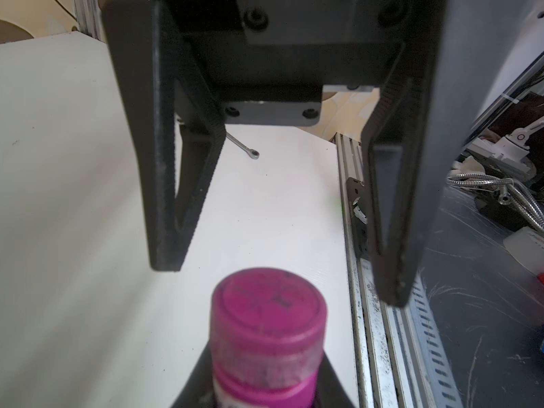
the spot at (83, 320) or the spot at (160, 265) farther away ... The spot at (83, 320).
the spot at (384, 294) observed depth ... 7 cm.
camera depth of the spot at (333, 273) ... 33 cm.
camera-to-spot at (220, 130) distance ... 11 cm.
